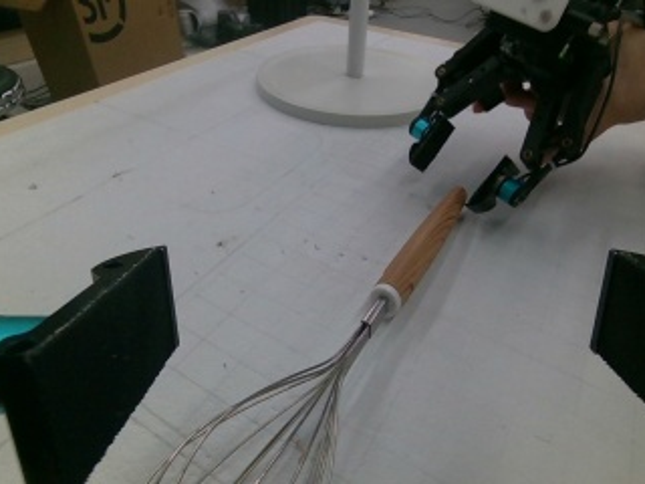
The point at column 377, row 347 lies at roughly 8.6 in from the camera.
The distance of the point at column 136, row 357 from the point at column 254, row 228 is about 8.4 in.
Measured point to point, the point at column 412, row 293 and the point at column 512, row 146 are 8.8 in apart.
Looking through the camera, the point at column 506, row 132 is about 16.5 in away.
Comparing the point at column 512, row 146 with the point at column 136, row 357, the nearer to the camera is the point at column 136, row 357.
